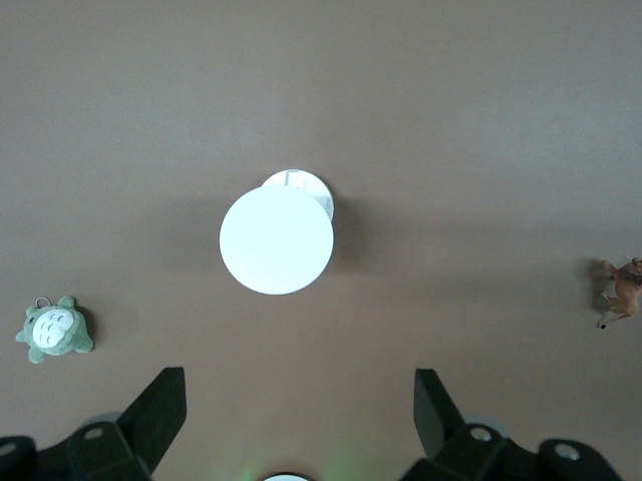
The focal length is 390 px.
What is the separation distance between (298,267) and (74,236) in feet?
1.47

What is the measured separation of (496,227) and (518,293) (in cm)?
11.4

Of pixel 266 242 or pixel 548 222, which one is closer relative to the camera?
pixel 266 242

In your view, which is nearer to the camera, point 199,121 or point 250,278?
point 250,278

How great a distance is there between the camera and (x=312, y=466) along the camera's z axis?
69.4 cm

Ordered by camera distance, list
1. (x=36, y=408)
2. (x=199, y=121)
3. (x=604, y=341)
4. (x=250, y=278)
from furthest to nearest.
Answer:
(x=36, y=408), (x=604, y=341), (x=199, y=121), (x=250, y=278)

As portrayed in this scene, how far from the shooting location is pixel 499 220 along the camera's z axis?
605mm

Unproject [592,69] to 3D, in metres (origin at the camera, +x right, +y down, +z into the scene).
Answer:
(0.391, -0.256, 0.562)

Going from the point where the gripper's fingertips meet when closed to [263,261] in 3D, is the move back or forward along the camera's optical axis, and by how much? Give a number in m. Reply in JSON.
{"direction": "forward", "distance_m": 0.231}

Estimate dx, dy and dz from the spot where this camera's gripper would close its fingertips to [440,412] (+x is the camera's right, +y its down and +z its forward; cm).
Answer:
(4.6, -1.1, -4.7)

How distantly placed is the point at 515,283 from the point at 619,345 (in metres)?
0.21

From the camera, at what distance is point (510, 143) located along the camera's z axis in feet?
1.92

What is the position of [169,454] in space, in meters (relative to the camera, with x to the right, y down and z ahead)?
(-0.282, 0.382, 0.701)

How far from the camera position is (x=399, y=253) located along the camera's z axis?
61.8 cm

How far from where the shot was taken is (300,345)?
0.65 metres

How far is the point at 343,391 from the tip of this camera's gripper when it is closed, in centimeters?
53.7

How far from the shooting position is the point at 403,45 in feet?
1.85

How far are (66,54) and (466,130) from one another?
61.0 cm

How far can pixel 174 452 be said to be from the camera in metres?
0.70

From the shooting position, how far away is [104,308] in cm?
65.0

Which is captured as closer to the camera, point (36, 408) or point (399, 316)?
point (399, 316)

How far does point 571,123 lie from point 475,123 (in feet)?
0.47

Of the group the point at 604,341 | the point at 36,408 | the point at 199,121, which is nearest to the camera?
the point at 199,121

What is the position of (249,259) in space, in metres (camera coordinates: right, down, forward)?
(-0.076, 0.014, 0.395)

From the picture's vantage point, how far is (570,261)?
2.014ft

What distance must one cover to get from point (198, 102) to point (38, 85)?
244 millimetres

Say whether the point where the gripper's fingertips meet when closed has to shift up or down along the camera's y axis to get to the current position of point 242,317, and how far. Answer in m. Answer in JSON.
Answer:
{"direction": "down", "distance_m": 0.058}
